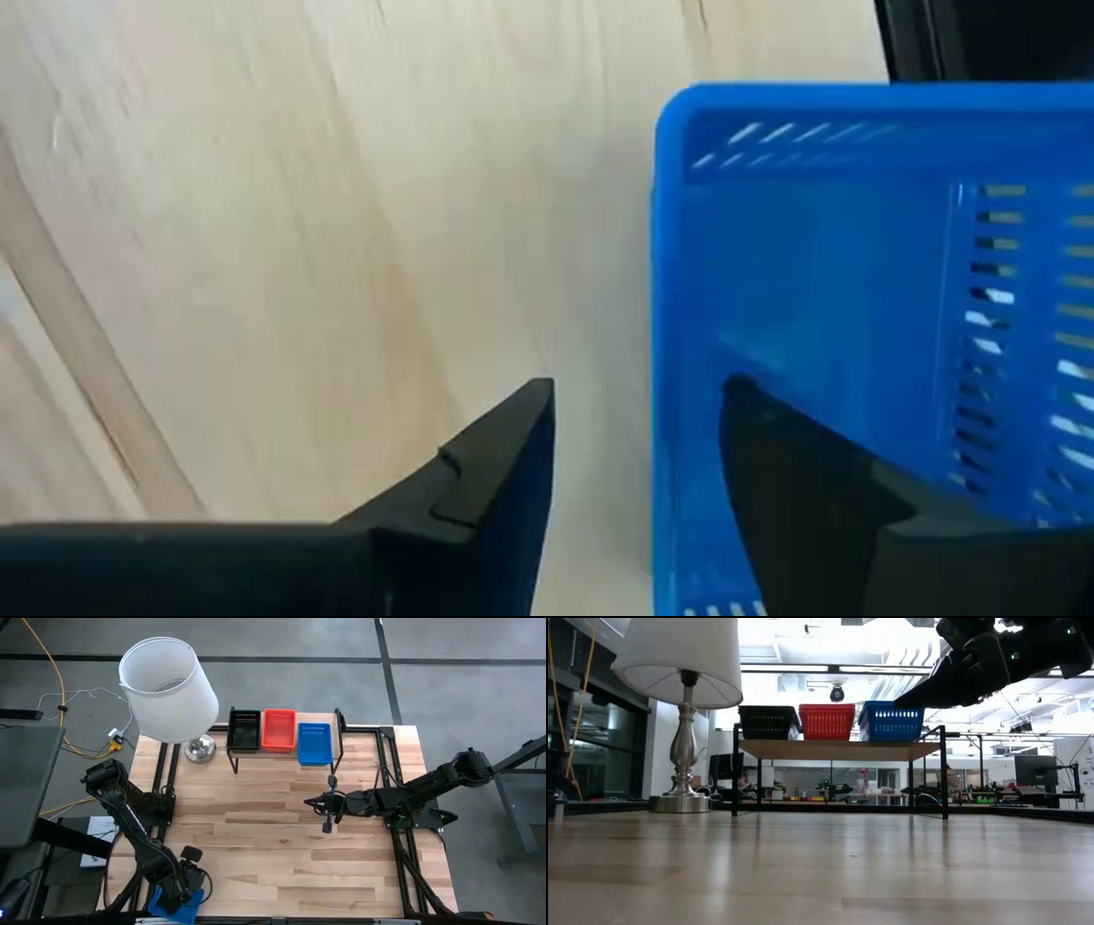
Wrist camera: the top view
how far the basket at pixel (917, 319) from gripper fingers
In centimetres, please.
11.8cm, roughly.

